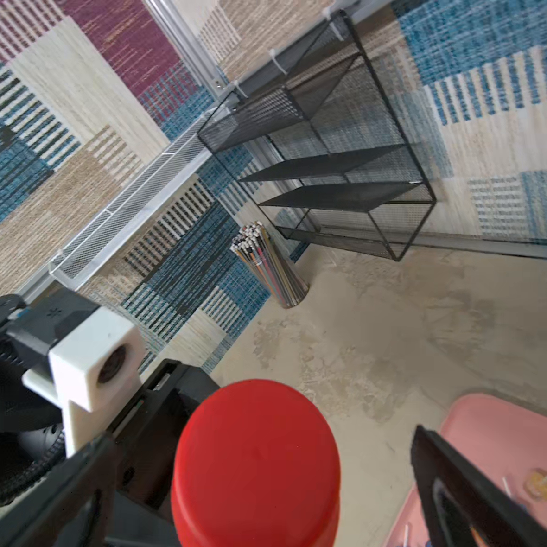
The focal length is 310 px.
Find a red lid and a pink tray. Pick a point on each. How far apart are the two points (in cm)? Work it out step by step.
Red lid: pixel (257, 456), depth ~ 11.7 cm
Pink tray: pixel (504, 437), depth ~ 33.6 cm
Offset in the image plane ~ 27.9 cm
Depth offset = 33.6 - 11.7 = 21.9 cm
Total distance = sqrt(offset in the image plane**2 + depth offset**2) = sqrt(27.9**2 + 21.9**2) = 35.5 cm
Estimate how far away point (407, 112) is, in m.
0.470
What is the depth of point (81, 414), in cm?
14.1
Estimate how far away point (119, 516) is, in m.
0.146
